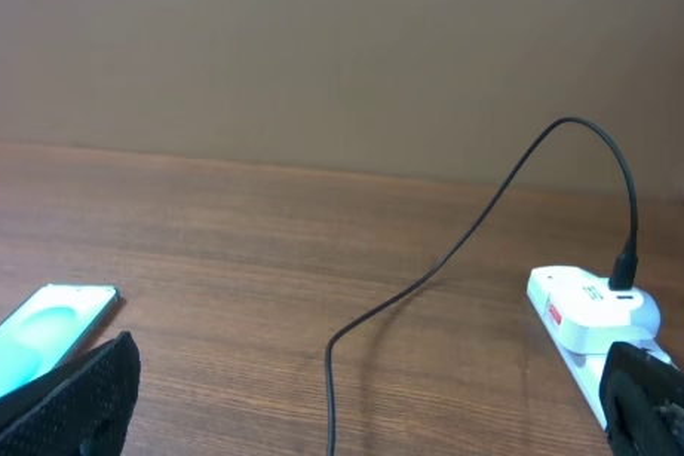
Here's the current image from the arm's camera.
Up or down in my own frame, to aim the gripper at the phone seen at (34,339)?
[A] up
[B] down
[B]
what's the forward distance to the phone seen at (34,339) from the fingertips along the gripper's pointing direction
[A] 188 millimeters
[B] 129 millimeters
[A]
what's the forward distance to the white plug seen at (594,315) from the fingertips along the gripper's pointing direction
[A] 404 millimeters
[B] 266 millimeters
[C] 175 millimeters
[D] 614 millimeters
[C]
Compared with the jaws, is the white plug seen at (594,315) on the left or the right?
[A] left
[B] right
[B]
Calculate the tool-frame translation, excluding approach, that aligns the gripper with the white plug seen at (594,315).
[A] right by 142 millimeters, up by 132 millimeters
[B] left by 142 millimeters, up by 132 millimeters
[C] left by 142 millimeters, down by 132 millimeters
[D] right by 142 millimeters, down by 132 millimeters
[D]
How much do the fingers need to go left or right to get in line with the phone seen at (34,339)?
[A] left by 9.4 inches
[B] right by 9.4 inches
[A]
